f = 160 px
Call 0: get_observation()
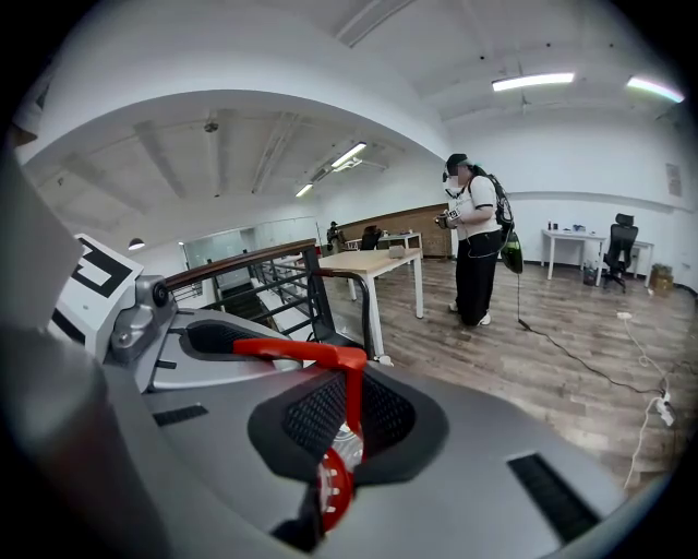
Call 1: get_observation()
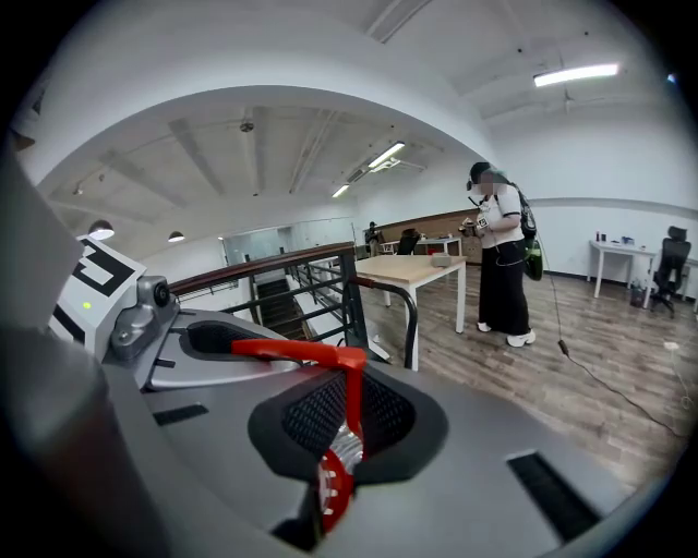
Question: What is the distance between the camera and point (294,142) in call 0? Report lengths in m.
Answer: Approximately 3.15 m.

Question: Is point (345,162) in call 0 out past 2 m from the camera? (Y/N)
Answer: Y

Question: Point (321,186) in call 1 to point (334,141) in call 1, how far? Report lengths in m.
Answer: Close to 2.82 m.

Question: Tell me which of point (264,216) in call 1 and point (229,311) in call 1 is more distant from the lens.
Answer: Point (264,216) in call 1 is the more distant one.

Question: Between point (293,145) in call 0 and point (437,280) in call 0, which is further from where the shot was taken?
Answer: Point (293,145) in call 0 is further away.

